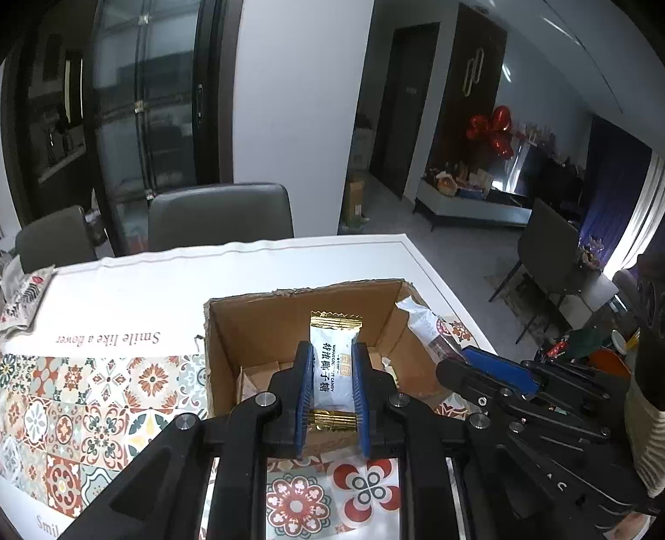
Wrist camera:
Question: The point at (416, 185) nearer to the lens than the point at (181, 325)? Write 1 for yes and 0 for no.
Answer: 0

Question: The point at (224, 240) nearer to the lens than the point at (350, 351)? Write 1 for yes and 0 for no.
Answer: 0

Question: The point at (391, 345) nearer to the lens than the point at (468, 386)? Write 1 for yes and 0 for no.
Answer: 0

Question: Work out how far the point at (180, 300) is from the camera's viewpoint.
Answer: Around 44.2 cm.

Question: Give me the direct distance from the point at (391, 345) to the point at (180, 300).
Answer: Around 38.5 cm.

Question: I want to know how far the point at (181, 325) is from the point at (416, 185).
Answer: Around 263.1 cm.

